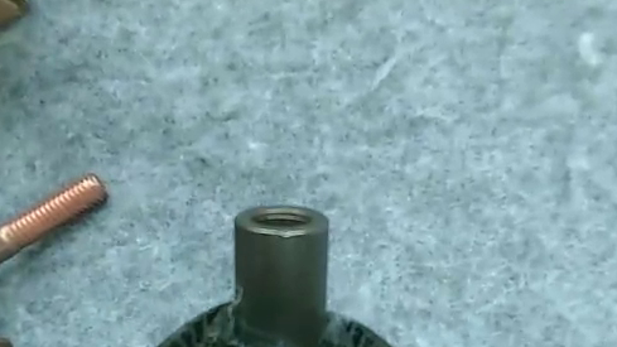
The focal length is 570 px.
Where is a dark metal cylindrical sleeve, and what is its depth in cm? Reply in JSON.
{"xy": [282, 241], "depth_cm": 10.8}
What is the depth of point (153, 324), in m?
0.165
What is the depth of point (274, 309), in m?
0.112
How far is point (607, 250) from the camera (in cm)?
14.7
